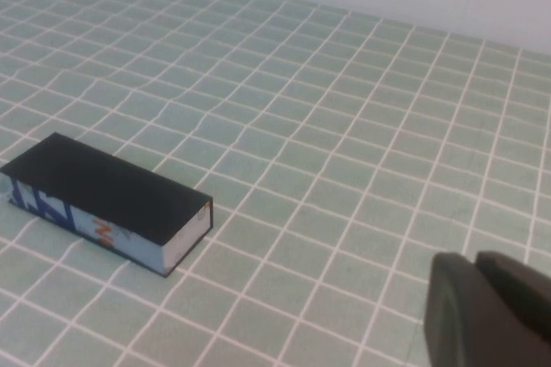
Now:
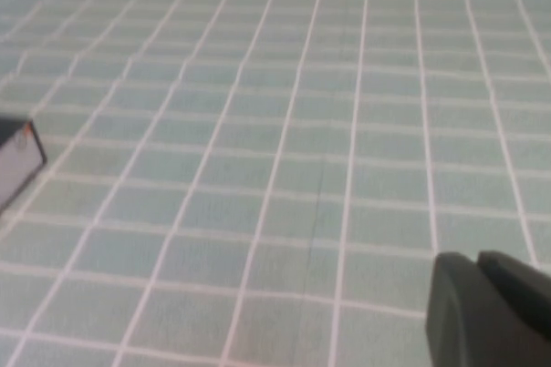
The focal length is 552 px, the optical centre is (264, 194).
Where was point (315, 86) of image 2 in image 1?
[434, 209]
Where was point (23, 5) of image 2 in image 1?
[204, 61]
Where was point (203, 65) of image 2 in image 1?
[343, 162]
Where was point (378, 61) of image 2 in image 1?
[494, 196]
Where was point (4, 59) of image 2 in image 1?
[186, 116]
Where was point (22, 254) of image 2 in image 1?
[189, 306]
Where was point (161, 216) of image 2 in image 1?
[292, 301]
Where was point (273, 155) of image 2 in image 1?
[387, 268]
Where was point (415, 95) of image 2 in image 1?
[520, 241]
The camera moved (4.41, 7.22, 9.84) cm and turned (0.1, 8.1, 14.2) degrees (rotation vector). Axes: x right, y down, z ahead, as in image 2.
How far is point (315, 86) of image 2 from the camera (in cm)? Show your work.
In image 1: (434, 209)
Lens distortion: small
Without the rotation = (434, 209) rotated by (-0.1, -8.1, -14.2) degrees = (351, 178)
Disparity in y = 178 - 86 = 92 px
Pixels from centre = 178 - 194 = -16 px
Depth = (focal length * move down - pixels from centre * move ahead) / disparity = (552 * 7.22 - (-16) * 9.84) / 92 = (3985.44 - (-157.44)) / 92 = 4142.88 / 92 = 45.0 cm
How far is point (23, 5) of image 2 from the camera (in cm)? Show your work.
In image 1: (204, 61)
Lens distortion: small
Without the rotation = (204, 61) rotated by (-0.1, -8.1, -14.2) degrees = (92, 87)
Disparity in y = 87 - 5 = 82 px
Pixels from centre = 87 - 194 = -107 px
Depth = (focal length * move down - pixels from centre * move ahead) / disparity = (552 * 7.22 - (-107) * 9.84) / 82 = (3985.44 - (-1052.88)) / 82 = 5038.32 / 82 = 61.4 cm
